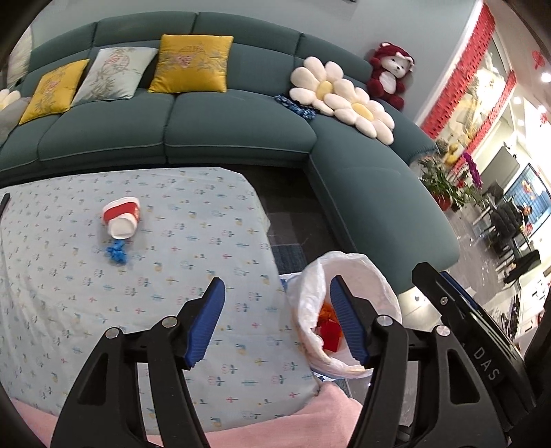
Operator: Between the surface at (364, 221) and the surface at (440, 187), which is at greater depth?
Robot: The surface at (440, 187)
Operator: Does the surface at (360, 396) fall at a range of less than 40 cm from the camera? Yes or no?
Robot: No
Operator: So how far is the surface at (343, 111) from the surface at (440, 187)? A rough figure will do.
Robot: 112 cm
